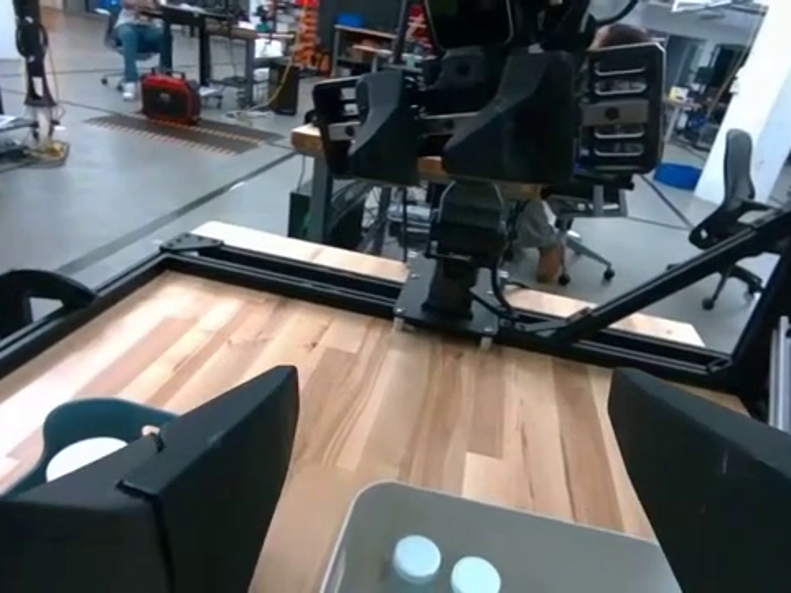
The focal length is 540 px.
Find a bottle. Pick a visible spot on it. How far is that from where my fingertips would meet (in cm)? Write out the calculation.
Where the fingertips would meet: pixel (466, 393), depth ≈ 11.0 cm
Bottle: pixel (416, 554), depth ≈ 29.9 cm
Forward = object depth − fingertip depth = 29.9 − 11.0 = 18.9 cm
Right of the fingertips ≈ -1.1 cm
Down from the fingertips ≈ 12.4 cm
Total distance = √(forward² + right² + down²) = √(18.9² + (-1.1)² + 12.4²) = 22.6 cm
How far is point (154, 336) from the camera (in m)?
0.55
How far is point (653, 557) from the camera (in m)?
0.31
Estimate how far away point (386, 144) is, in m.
0.27
